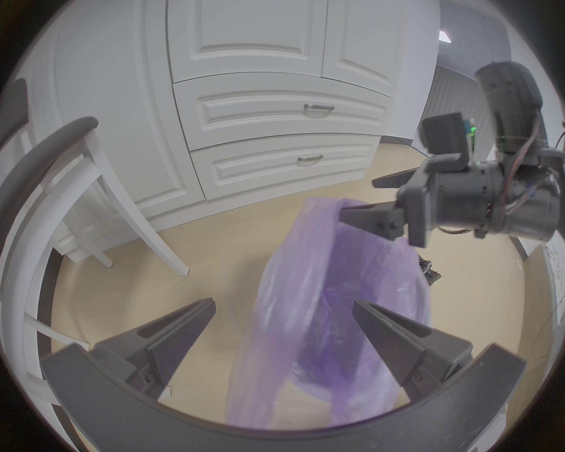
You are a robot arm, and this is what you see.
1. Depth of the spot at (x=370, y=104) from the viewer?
0.435 m.
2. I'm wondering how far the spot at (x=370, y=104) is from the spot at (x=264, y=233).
0.634 m.
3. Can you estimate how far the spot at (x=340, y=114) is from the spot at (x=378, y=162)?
0.759 m.
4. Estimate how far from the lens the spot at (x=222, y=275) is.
0.412 m.
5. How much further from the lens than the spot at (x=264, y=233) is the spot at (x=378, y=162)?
0.460 m.
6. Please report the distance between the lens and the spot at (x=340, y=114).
0.438 m.
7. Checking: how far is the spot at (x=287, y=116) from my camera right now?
0.392 m.
